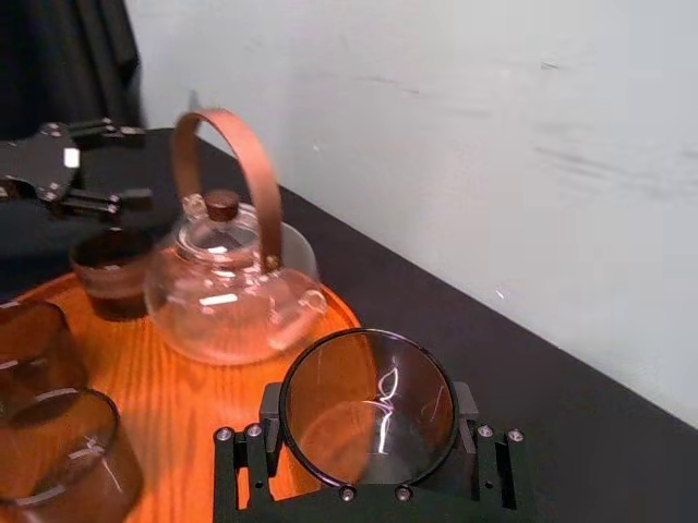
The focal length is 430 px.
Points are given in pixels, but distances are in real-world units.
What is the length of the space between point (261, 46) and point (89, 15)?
1.653 ft

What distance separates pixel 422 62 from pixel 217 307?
0.286 metres

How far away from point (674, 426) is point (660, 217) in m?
0.158

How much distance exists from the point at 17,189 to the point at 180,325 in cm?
16.5

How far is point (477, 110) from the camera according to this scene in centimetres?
37.1

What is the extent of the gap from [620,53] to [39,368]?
0.431 m

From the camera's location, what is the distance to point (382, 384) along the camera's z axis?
20.1 cm

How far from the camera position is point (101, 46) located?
85.7cm

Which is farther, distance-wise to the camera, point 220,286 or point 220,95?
point 220,95

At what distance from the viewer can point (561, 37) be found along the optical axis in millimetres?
302

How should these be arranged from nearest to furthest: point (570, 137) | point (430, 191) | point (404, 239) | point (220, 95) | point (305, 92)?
point (570, 137) < point (430, 191) < point (404, 239) < point (305, 92) < point (220, 95)

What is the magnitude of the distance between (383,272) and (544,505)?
26.1cm

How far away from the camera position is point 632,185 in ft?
0.992

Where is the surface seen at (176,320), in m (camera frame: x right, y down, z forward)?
(-0.131, 0.039, 0.320)

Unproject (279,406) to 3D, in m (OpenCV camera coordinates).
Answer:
(-0.028, 0.053, 0.164)

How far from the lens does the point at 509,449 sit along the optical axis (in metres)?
0.148

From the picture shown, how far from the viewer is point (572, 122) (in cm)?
31.7

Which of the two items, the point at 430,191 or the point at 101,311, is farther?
the point at 430,191

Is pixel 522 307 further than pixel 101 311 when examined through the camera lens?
Yes

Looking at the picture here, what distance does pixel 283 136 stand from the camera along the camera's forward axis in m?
0.603

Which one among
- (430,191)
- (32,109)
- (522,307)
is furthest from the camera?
(32,109)

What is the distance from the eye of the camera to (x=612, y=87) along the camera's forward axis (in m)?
0.290

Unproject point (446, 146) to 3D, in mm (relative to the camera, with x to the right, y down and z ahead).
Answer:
(90, -116, 407)
